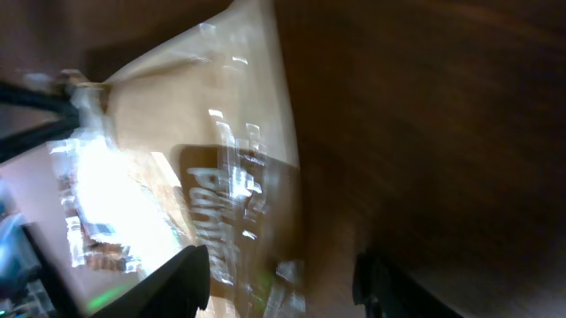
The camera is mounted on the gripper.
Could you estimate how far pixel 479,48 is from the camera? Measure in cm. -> Approximately 6.6 cm.
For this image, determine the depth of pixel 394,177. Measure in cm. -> Approximately 8.5 cm.
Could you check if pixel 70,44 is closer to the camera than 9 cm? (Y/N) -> N.
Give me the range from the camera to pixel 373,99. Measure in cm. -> Approximately 8.4 cm.
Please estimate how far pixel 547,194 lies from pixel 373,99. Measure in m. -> Approximately 0.046 m.
